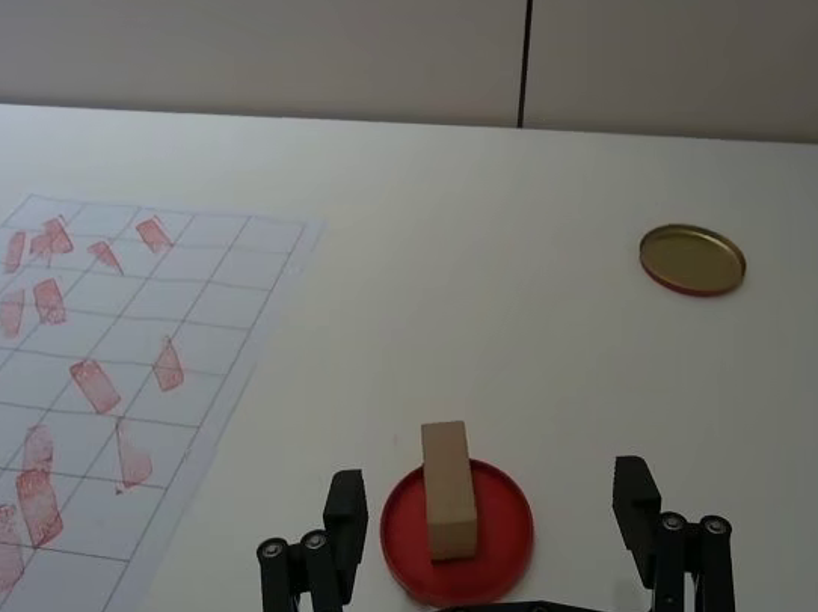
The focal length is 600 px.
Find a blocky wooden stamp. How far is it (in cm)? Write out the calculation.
Location: (447, 487)
Opposite edges: (445, 423), (454, 558)
Span in pixels = √((454 − 445)² + (558 − 423)²) = 135 px
True span ≈ 5.4 cm
Depth = focal length × true span ÷ span in pixels = 600 × 5.4 ÷ 135 = 24.0 cm
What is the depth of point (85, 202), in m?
0.40
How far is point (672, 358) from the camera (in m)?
0.32
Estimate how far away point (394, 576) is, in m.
0.24
